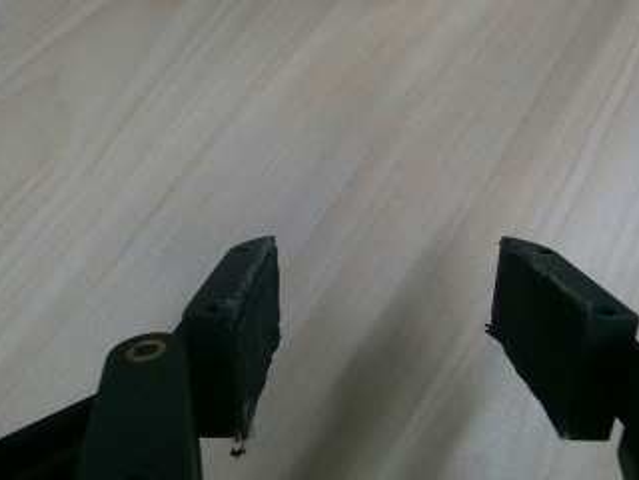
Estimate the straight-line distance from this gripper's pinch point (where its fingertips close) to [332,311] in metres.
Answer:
0.027

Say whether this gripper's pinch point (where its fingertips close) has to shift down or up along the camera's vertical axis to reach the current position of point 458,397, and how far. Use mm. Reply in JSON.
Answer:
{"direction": "down", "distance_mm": 38}

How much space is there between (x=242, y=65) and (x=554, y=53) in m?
0.114

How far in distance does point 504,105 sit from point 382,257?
0.233 ft

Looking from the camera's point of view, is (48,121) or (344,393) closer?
(344,393)

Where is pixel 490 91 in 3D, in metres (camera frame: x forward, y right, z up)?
(0.150, 0.061, 0.053)

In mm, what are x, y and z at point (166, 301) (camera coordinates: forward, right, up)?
(134, -46, -18)

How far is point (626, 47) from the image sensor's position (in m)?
0.153

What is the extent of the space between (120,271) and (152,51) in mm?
81

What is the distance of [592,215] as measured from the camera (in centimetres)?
13.6

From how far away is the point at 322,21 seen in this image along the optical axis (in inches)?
6.34

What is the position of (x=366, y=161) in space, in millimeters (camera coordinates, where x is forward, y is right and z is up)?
(144, 16, 26)

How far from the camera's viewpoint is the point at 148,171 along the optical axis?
0.481 ft

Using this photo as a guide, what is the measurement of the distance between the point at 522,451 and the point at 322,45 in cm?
14.7

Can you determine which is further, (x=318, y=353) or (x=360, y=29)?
(x=360, y=29)

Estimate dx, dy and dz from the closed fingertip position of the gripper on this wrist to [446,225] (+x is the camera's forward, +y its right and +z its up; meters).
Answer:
(0.024, 0.023, 0.012)

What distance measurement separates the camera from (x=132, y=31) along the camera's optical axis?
0.535 ft

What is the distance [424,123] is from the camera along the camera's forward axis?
0.148 m

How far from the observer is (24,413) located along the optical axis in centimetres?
12.7

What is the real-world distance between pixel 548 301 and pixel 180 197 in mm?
112

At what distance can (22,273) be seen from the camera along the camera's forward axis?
0.455ft

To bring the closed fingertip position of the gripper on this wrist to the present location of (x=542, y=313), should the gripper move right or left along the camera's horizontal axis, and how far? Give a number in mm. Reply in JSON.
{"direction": "right", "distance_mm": 25}

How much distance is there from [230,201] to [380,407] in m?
0.078

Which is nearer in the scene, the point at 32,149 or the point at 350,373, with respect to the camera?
the point at 350,373

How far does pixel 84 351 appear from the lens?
13.1 centimetres
